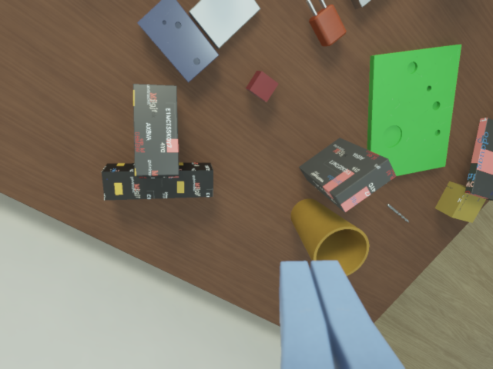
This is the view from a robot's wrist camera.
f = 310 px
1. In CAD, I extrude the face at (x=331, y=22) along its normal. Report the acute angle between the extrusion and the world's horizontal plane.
90 degrees
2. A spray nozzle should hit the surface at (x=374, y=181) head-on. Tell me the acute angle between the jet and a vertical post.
0 degrees
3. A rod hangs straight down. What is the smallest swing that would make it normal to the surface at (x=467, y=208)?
0 degrees
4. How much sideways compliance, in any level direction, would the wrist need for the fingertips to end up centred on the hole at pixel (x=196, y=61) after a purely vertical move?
3 inches
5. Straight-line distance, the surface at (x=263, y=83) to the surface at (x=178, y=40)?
4 inches
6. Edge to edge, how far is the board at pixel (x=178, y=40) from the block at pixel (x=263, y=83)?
2 inches
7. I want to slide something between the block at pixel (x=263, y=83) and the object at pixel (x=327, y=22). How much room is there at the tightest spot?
3 inches
